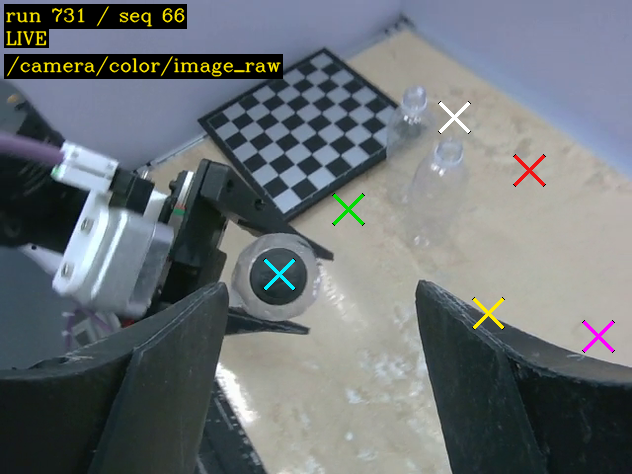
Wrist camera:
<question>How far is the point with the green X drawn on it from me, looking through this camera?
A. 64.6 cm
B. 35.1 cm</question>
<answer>A.</answer>
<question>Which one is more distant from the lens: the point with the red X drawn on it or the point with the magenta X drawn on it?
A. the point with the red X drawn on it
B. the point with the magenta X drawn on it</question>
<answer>A.</answer>
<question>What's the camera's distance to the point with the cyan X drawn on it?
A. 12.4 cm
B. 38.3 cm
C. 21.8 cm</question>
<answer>C.</answer>
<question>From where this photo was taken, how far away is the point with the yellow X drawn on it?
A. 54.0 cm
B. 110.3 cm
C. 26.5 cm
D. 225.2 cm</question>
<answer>A.</answer>
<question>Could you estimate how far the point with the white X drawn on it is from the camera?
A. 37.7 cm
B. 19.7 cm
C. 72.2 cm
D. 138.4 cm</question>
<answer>C.</answer>
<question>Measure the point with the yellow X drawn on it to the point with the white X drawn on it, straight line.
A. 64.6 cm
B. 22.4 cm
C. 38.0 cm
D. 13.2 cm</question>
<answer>C.</answer>
